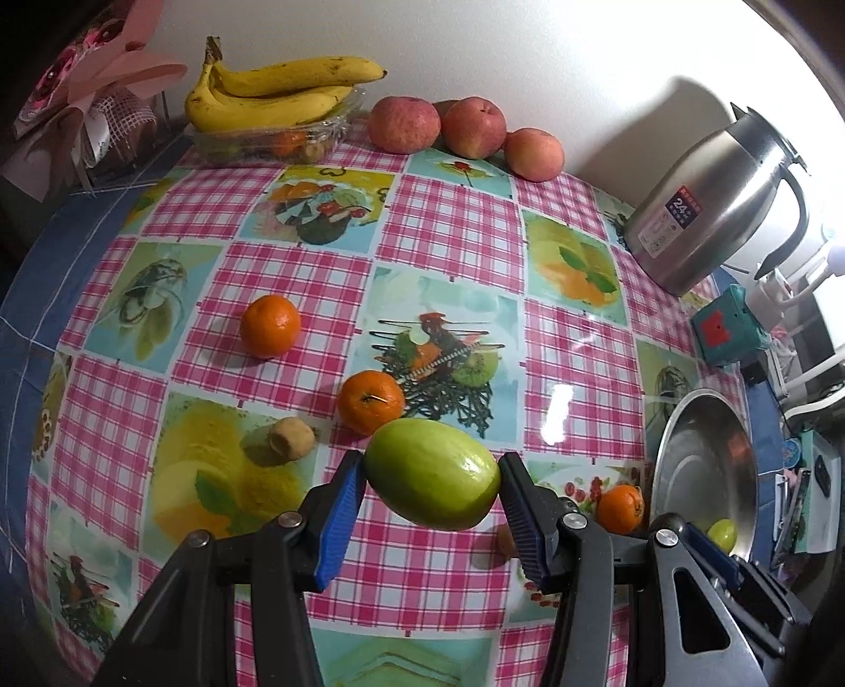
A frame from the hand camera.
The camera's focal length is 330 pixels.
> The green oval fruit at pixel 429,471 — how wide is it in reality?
approx. 1.9 inches
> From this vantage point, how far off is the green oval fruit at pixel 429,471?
approx. 4.0 inches
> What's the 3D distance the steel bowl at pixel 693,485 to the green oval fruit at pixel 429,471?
approx. 12.0 inches
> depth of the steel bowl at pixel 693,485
approx. 9.0 inches
